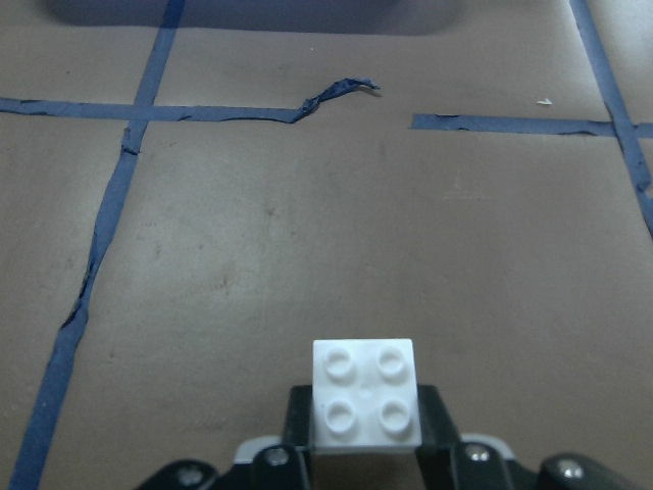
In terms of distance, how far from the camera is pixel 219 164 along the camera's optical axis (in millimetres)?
223

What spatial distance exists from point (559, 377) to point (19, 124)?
0.269 m

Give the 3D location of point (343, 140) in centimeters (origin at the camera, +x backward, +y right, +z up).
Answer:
(-23.1, 0.7, 5.1)

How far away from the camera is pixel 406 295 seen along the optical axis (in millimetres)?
192

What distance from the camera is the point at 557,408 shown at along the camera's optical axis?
17.1 centimetres

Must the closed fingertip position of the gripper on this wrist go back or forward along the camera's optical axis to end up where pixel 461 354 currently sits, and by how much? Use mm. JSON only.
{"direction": "forward", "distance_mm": 20}

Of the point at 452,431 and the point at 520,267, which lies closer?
the point at 452,431

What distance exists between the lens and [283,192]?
21.5 centimetres

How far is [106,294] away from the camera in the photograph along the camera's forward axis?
0.626 ft

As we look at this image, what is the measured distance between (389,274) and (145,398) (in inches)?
4.10

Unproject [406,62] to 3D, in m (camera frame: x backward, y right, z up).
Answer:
(-0.257, 0.042, 0.099)

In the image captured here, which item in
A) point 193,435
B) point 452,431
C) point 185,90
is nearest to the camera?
point 452,431

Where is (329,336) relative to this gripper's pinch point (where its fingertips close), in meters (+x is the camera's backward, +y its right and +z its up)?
(-0.023, -0.012, 0.022)

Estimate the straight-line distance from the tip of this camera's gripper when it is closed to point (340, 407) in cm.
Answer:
2.2

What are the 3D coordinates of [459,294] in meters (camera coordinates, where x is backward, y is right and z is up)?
(-0.192, 0.053, -0.020)

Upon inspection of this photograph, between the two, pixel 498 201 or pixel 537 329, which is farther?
pixel 498 201

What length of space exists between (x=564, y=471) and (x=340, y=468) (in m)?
0.079

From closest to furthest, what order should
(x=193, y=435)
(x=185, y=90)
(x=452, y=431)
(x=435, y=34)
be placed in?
1. (x=452, y=431)
2. (x=193, y=435)
3. (x=185, y=90)
4. (x=435, y=34)

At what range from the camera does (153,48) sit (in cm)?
26.1

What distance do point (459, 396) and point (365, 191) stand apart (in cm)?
9.6

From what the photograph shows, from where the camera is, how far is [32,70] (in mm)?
252

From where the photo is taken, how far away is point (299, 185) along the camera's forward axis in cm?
21.7

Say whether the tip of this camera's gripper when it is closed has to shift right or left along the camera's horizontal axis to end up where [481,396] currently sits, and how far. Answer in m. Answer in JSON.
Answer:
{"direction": "right", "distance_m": 0.044}

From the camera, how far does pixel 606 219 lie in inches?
8.28

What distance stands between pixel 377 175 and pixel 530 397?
113 millimetres

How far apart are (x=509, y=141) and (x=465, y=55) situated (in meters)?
0.063
